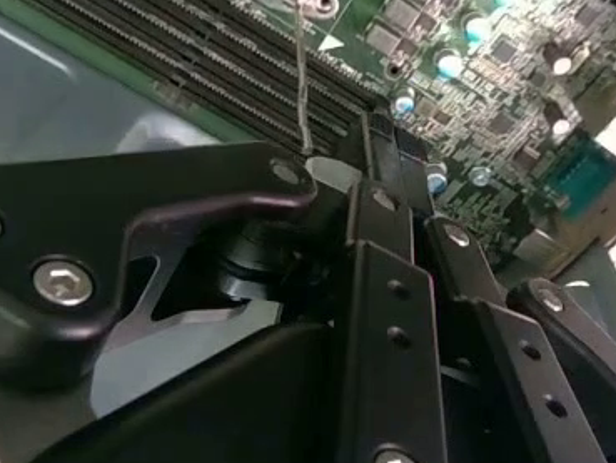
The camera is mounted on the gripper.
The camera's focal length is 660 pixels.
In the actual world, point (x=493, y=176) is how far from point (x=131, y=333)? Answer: ~6.9 inches
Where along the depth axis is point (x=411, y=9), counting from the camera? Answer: ~8.0 inches
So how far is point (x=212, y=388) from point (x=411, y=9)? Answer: ~6.3 inches
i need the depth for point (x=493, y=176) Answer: ~9.5 inches
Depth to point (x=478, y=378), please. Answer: ~3.7 inches
